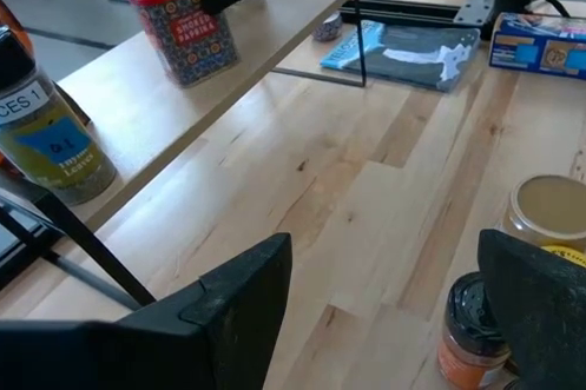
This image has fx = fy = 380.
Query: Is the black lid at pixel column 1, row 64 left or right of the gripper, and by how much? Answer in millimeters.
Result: About 185 mm left, I think.
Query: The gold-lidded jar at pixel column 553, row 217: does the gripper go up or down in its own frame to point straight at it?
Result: It's down.
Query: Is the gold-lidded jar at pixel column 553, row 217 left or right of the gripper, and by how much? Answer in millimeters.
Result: About 126 mm right, I think.
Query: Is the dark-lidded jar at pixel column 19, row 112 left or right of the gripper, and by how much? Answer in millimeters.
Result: About 185 mm left, I think.
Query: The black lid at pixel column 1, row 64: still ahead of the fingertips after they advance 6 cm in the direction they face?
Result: Yes
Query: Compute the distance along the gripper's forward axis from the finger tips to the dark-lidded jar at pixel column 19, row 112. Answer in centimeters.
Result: 10.5 cm ahead.
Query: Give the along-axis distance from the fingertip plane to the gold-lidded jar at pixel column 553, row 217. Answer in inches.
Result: 5.2 in forward.
